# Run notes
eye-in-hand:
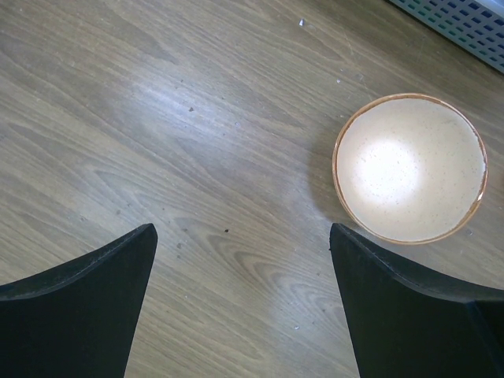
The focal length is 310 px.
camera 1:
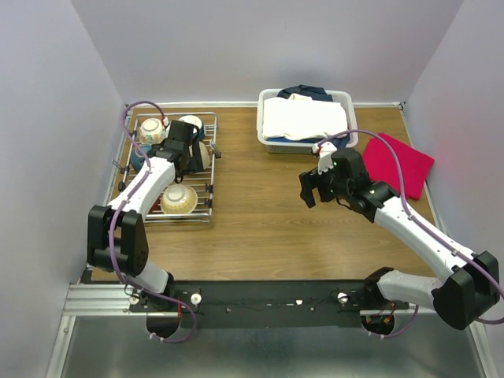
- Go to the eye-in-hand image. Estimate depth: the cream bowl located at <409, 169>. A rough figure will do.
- approx. 28 centimetres
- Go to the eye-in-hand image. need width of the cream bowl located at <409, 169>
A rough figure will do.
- approx. 11 centimetres
